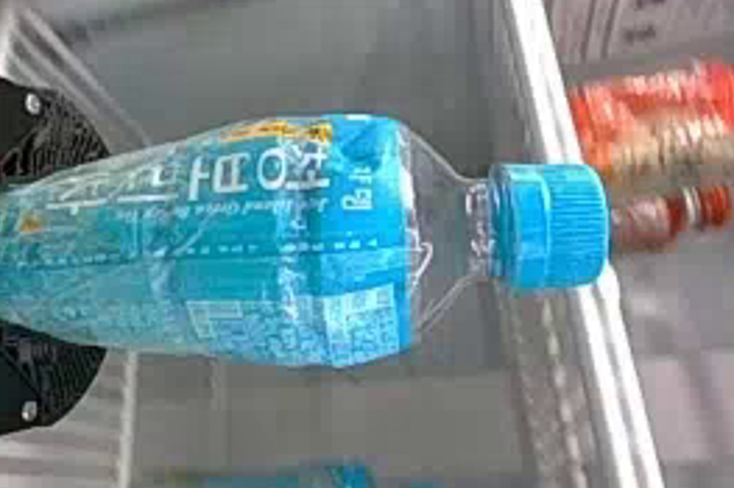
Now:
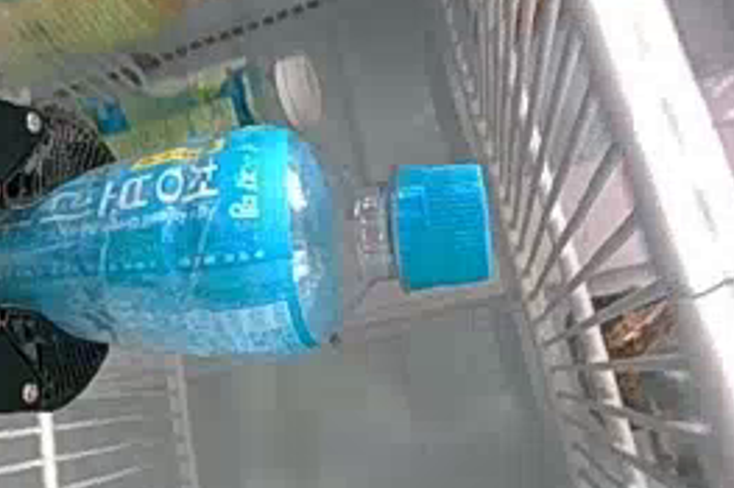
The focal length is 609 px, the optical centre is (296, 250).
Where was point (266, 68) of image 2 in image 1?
hidden
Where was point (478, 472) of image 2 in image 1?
out of view
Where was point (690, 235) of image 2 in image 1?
out of view
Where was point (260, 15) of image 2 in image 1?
hidden
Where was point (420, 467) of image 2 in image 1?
out of view
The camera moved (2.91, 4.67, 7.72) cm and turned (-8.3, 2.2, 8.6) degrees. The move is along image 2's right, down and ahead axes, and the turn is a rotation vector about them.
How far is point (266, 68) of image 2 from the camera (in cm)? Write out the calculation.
Same point in image 1: hidden, so can't triangulate
Depth ≈ 35.4 cm
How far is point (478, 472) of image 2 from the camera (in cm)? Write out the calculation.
Same point in image 1: out of view, so can't triangulate
Depth ≈ 44.4 cm
